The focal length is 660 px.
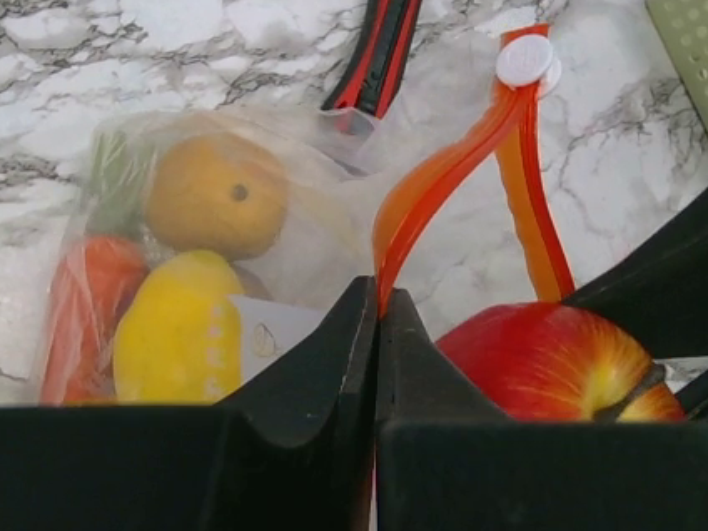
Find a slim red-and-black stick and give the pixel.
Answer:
(383, 32)

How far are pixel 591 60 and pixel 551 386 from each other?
39.6cm

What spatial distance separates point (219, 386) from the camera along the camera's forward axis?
0.780ft

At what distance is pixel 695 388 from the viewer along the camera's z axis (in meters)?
0.473

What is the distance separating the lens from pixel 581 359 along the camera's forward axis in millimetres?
148

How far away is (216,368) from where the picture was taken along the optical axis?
0.783 ft

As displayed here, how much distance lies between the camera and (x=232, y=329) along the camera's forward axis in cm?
24.8

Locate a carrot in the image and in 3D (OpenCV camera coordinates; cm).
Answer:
[85,304], at (-11.3, 1.6, 28.7)

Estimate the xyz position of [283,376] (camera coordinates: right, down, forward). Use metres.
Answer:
(-0.010, 0.015, 0.092)

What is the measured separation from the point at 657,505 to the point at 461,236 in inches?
15.49

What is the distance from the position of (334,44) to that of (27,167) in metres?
0.187

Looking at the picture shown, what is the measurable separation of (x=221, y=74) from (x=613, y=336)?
0.290 metres

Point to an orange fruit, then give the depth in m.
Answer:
(214, 196), 0.287 m

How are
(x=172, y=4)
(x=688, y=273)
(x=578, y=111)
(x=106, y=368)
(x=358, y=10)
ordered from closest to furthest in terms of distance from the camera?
(x=688, y=273), (x=106, y=368), (x=172, y=4), (x=358, y=10), (x=578, y=111)

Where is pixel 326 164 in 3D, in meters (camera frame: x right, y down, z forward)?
(-0.016, -0.061, 0.393)

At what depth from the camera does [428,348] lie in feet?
0.336

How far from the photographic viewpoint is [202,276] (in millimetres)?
259

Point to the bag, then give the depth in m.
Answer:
[201, 266], 0.265 m

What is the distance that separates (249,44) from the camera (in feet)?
1.258

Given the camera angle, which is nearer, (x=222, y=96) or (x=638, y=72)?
(x=222, y=96)

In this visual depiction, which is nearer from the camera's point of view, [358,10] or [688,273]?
[688,273]
